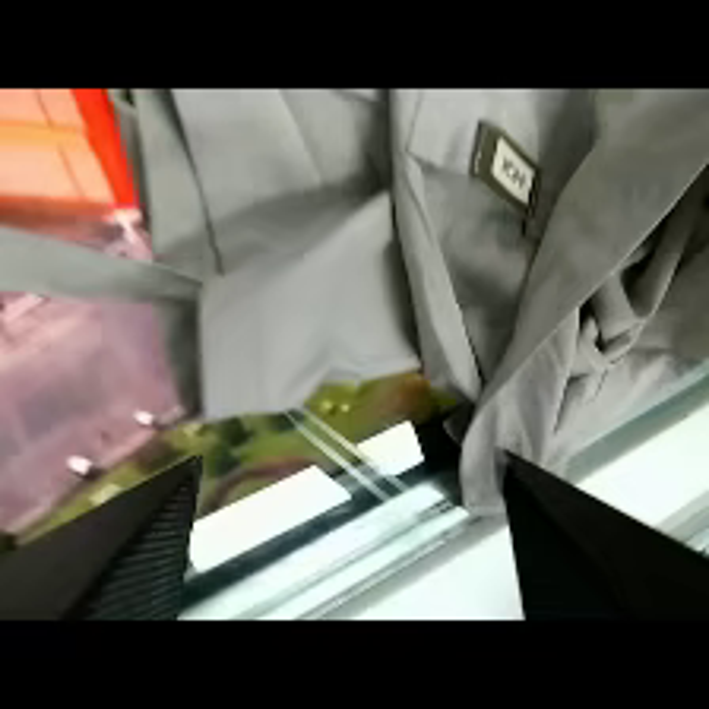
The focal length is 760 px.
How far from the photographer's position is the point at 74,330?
0.927 ft

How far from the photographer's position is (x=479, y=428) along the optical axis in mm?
357

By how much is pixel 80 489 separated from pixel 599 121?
28.3 cm

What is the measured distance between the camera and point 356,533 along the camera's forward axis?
363 mm

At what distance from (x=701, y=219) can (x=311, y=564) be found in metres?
0.268

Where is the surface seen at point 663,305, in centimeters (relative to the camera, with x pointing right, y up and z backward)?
(18.1, 3.3, -41.4)

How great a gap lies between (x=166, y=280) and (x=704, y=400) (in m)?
0.334

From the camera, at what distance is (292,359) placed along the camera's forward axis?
31.3 cm

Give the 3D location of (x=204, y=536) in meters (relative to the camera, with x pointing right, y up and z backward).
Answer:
(-0.055, -0.073, -0.328)

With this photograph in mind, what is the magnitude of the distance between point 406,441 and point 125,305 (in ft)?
0.488

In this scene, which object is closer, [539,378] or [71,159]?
[71,159]

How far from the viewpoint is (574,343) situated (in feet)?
1.213

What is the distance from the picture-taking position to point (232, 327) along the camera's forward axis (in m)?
0.294

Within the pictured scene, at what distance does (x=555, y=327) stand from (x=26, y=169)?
0.721 ft

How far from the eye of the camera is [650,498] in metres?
0.449

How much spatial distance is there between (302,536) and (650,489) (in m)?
0.223

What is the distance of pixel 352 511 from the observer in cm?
35.9

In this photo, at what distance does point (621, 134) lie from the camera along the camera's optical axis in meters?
0.342

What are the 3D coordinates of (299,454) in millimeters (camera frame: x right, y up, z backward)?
(-14, -39, -339)
